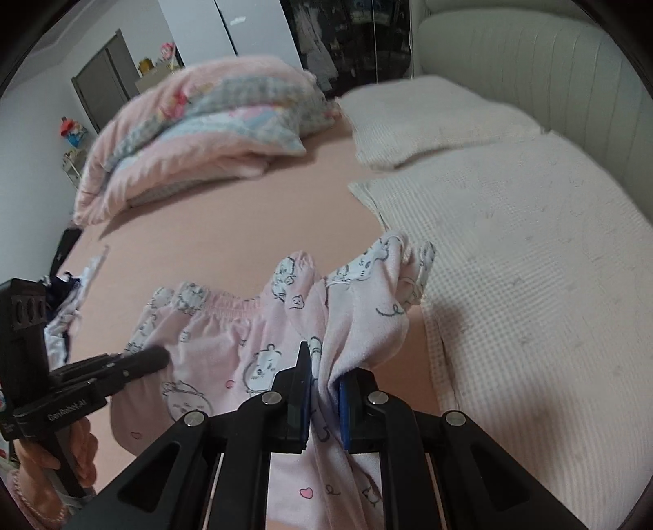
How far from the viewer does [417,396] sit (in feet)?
0.615

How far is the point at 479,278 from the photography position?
0.217 metres

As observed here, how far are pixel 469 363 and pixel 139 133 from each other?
0.751 meters

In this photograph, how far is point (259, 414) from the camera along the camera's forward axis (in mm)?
63

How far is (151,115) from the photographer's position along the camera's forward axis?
388 millimetres

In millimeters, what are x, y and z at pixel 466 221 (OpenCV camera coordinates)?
(162, -65, 260)

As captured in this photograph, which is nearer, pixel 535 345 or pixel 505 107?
pixel 535 345

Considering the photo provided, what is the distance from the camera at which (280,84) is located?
0.411 meters

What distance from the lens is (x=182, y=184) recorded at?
55.6cm

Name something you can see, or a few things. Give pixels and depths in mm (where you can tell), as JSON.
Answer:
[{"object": "cream blanket", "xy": [531, 285], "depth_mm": 185}, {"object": "bottoms", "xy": [220, 347]}, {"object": "sheet", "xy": [245, 228], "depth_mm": 398}]

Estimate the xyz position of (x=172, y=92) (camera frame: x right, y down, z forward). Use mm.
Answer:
(-355, -421, 377)

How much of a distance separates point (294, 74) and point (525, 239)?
526mm

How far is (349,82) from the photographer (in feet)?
4.594

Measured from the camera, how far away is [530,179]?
245 mm

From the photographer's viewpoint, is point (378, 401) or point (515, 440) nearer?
point (378, 401)

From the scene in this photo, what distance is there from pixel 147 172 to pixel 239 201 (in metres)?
0.285

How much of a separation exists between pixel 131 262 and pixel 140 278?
109 mm

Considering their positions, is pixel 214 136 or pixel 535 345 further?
pixel 214 136
